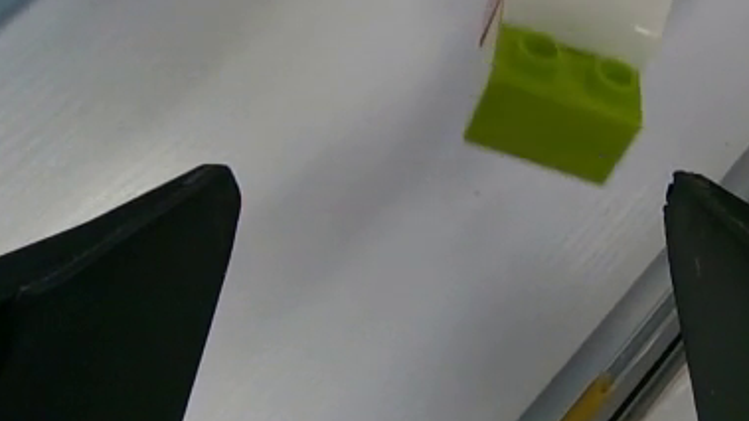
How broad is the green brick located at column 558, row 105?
3.0 centimetres wide.

